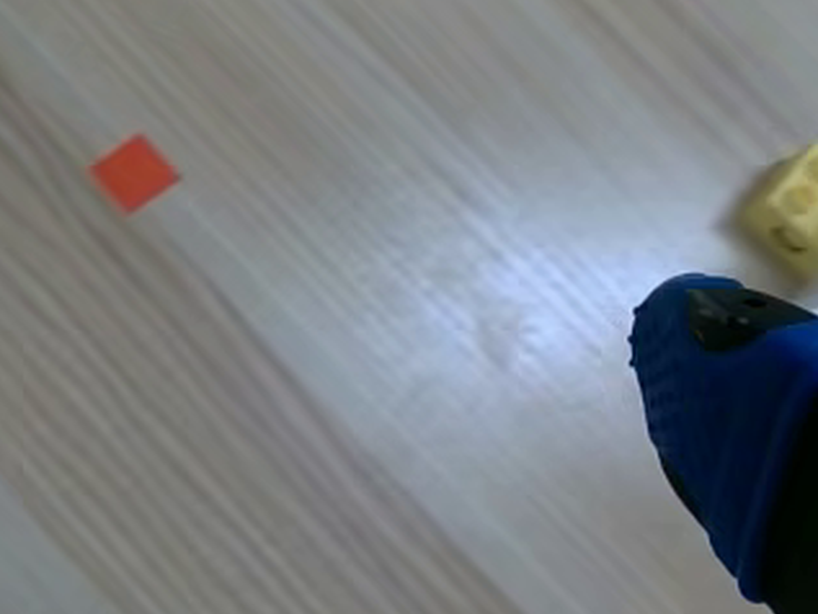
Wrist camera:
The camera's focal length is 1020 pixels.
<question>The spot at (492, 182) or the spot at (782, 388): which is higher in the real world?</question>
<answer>the spot at (782, 388)</answer>
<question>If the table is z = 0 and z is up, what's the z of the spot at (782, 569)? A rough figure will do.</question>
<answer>about 8 inches</answer>
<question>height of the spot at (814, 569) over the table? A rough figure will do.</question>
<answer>about 8 inches</answer>
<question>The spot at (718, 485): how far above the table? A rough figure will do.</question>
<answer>about 8 inches</answer>
